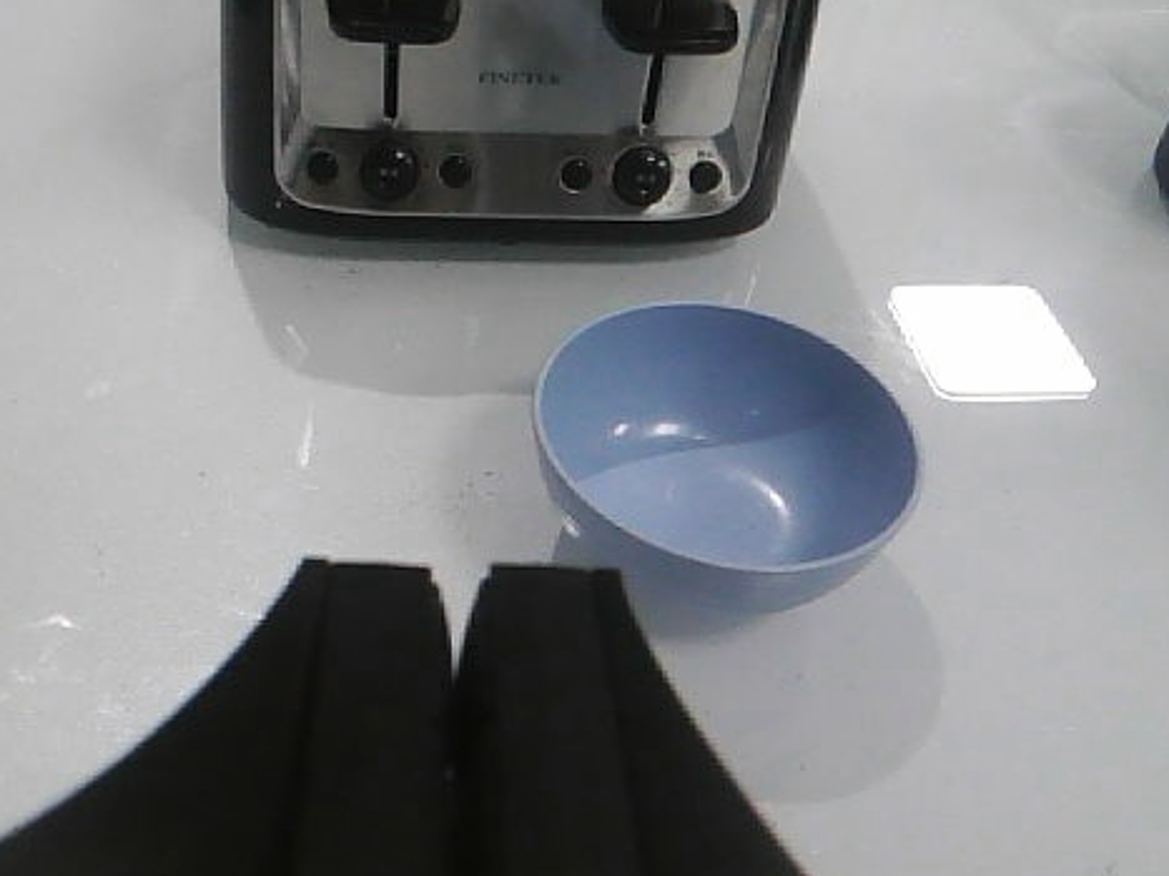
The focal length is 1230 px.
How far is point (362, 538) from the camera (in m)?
0.46
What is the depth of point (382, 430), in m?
0.50
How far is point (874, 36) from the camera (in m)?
0.80
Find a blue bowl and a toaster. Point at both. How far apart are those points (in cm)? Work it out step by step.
Blue bowl: pixel (728, 460), depth ~ 48.5 cm
Toaster: pixel (505, 33), depth ~ 52.4 cm
Difference in the image plane ~ 19.9 cm
Depth difference = 52.4 - 48.5 = 3.9 cm
Distance = sqrt(difference in the image plane**2 + depth difference**2) = sqrt(19.9**2 + 3.9**2) = 20.3 cm
